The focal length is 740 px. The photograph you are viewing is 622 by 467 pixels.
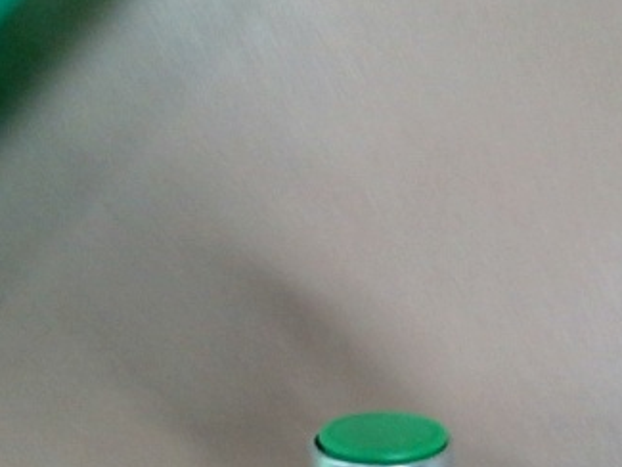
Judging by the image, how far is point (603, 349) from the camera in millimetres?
211

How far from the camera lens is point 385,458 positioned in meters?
0.13

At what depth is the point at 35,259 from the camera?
0.24m

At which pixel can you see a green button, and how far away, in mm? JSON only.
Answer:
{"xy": [377, 441], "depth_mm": 135}

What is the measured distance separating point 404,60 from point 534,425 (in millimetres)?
115

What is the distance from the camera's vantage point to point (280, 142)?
22.5 centimetres

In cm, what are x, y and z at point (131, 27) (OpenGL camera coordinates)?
(-5.1, 5.9, -23.1)

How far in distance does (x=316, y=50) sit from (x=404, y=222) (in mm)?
56

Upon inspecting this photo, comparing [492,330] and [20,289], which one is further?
[20,289]

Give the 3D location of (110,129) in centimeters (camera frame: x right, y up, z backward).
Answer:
(-5.8, 3.0, -23.3)

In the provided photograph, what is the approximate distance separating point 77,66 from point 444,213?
115mm

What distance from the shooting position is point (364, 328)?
22.2 centimetres

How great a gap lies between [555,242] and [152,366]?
12.7cm

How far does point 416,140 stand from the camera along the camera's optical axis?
0.718 ft

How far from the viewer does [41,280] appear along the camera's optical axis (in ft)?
0.78

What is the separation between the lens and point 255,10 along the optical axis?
0.23 m
